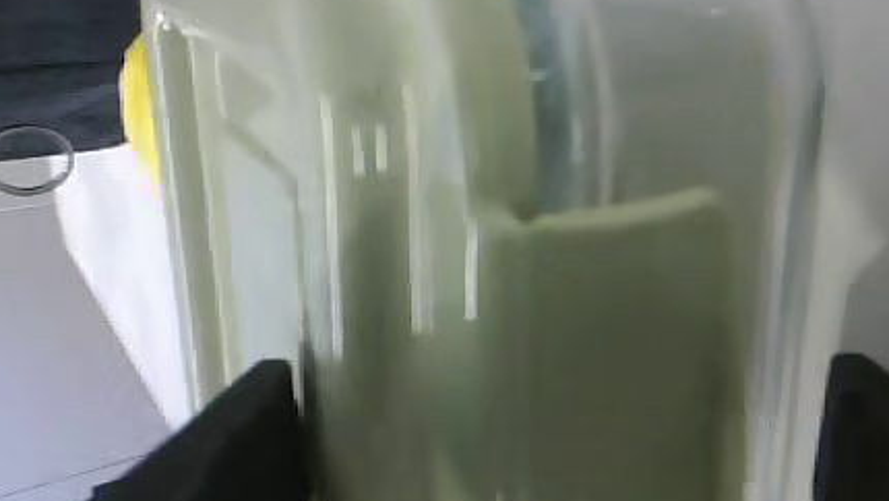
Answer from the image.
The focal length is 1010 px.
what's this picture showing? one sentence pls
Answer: A blurry close-up of a see-through, pale green-tinted object between two black gripper fingers, with white and grey surfaces behind it.
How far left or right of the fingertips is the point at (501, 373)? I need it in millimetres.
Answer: Left: 5 mm
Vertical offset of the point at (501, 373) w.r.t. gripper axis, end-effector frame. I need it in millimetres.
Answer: Up: 24 mm
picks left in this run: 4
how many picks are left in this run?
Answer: 4 picks
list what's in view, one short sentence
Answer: A clear greenish object, two black gripper fingers, a bit of something yellow, a white sheet-like item, a thin ring shape and a dark area at top left.
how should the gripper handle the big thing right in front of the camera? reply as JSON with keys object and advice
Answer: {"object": "clear, shiny container-like object", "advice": "close slowly with light, even force and watch for slipping on the smooth surface"}
